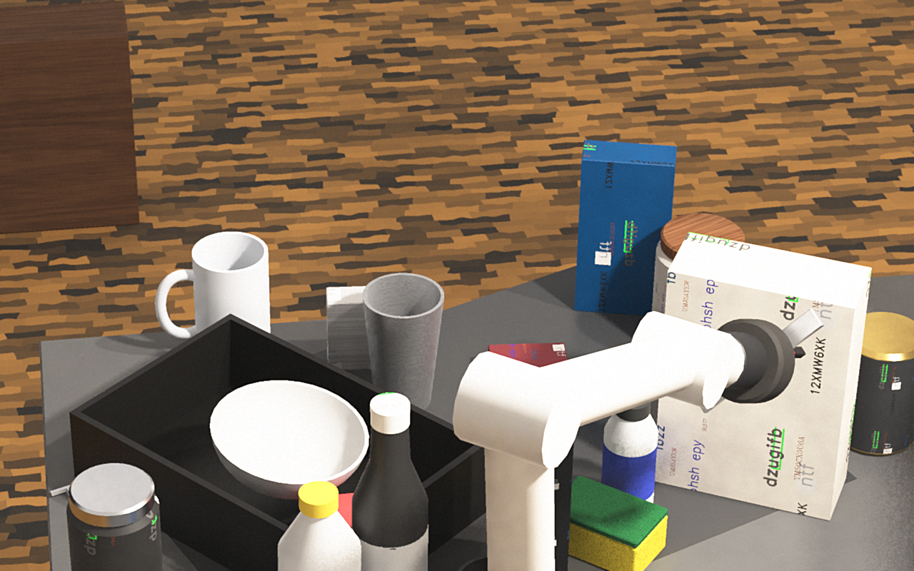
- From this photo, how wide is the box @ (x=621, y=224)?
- 0.08m
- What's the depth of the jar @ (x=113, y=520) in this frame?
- 2.02m
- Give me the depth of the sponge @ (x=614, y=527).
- 2.19m
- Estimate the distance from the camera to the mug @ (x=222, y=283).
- 2.39m
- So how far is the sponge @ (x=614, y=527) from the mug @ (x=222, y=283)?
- 0.45m
